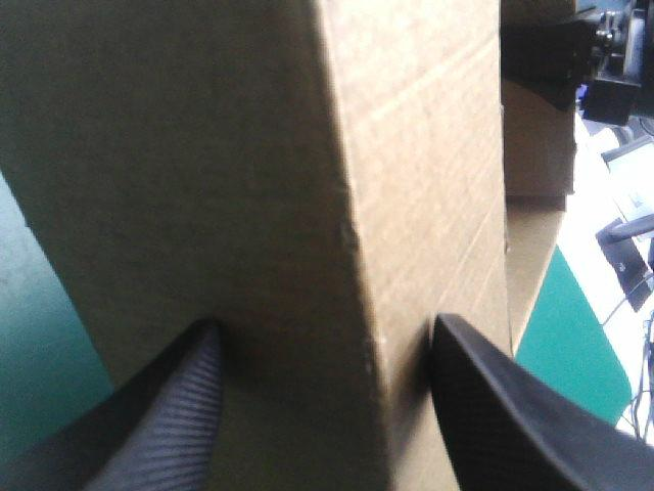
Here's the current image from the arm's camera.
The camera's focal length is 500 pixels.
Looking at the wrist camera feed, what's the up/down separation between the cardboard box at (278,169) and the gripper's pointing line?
4.9 centimeters up
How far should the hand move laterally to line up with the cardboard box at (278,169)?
1.0 centimeters to the left
